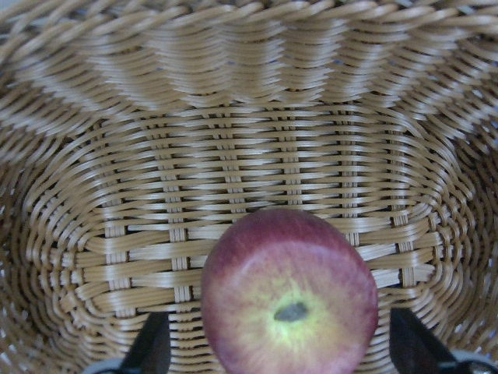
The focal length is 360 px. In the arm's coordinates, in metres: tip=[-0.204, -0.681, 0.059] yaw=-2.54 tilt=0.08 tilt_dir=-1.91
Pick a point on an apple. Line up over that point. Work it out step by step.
Apple: pixel (289, 307)
Where the gripper would land: (277, 317)
Error right in the image ~ 0.002 m
Error up in the image ~ 0.017 m
Image right, in the arm's axes = (cos(yaw), sin(yaw)) = (cos(-2.54), sin(-2.54)) = (-0.824, -0.566)
Image up, in the arm's axes = (-sin(yaw), cos(yaw)) = (0.566, -0.824)
Move = error right * image right + error up * image up = 0.002 * (-0.824, -0.566) + 0.017 * (0.566, -0.824) = (0.008, -0.015) m
Goal = tip + move = (-0.204, -0.681) + (0.008, -0.015) = (-0.196, -0.696) m
Length of the move = sqrt(0.008**2 + (-0.015)**2) = 0.017 m
Lined up to begin with (within 0.02 m)? 0.017 < 0.02, so yes
